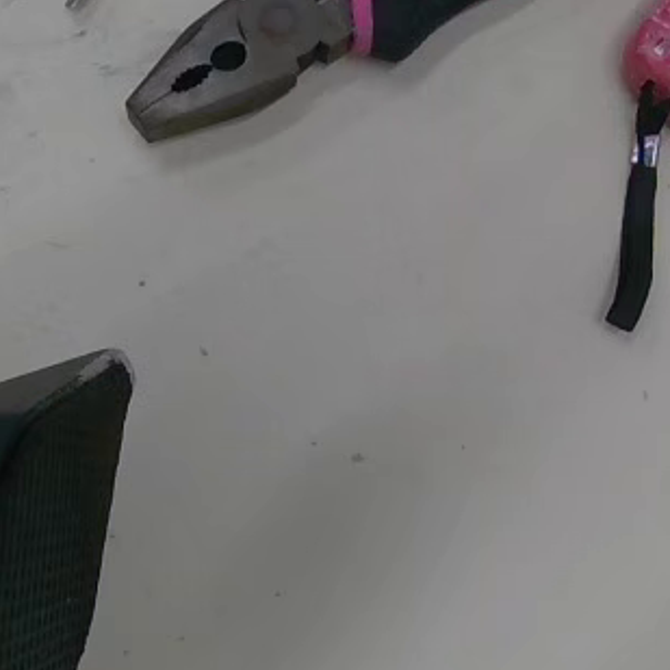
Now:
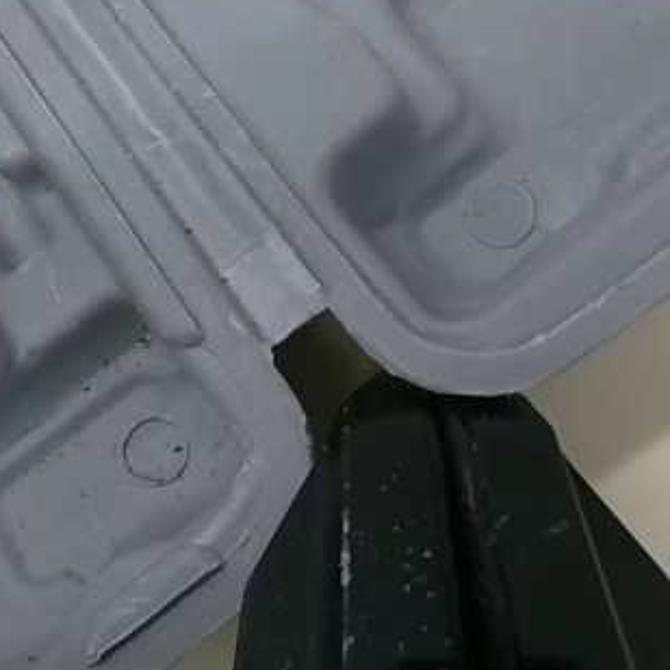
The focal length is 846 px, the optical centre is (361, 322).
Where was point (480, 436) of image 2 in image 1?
on the gripper
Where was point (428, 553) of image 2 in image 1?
on the gripper
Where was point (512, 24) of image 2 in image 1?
out of view
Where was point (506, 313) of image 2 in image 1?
out of view
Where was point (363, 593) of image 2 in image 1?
on the gripper
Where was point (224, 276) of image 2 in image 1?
out of view
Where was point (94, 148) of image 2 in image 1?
out of view
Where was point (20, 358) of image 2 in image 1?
out of view
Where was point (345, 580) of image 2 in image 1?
on the gripper
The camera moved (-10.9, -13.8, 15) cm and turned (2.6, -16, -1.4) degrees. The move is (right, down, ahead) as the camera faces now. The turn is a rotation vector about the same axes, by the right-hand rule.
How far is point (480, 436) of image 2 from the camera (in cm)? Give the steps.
In image 1: it moves with the camera, so can't triangulate
Depth by eye: about 7.5 cm
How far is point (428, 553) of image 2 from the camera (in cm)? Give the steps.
In image 1: it moves with the camera, so can't triangulate
Depth by eye: about 6.4 cm
